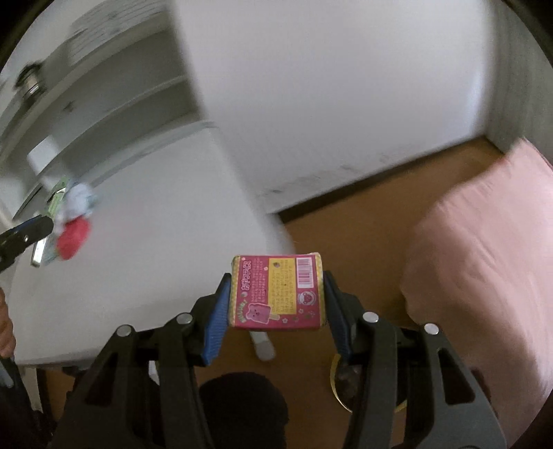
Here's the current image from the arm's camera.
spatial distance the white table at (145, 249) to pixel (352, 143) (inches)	36.4
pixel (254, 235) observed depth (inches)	7.0
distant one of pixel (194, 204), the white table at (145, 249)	pixel (194, 204)
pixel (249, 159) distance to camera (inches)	29.2
